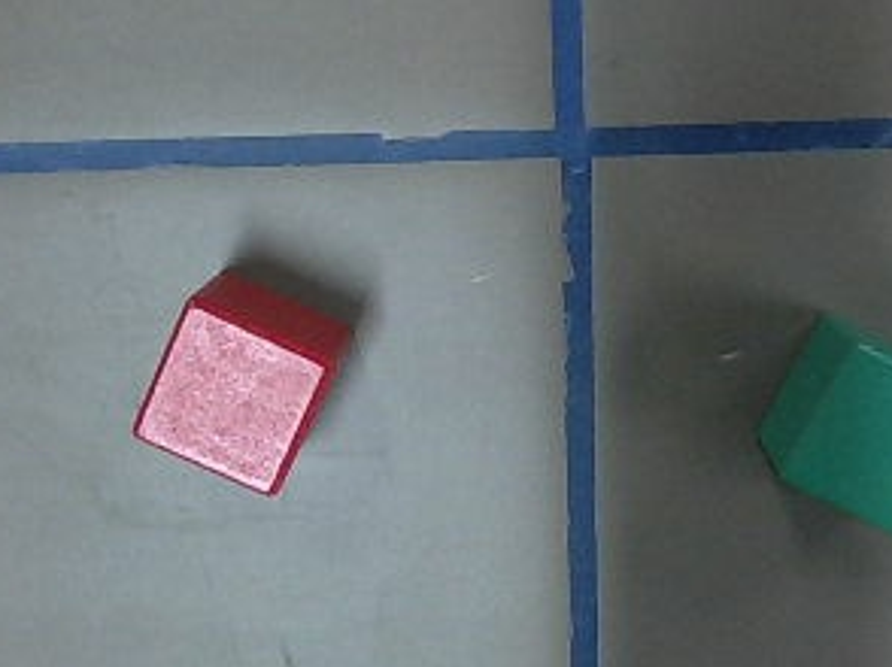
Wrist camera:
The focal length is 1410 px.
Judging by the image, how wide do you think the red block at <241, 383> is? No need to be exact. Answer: approximately 5 cm
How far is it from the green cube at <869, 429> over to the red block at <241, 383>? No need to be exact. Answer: approximately 19 cm
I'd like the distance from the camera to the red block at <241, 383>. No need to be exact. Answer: approximately 43 cm
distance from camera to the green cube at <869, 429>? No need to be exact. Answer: approximately 43 cm
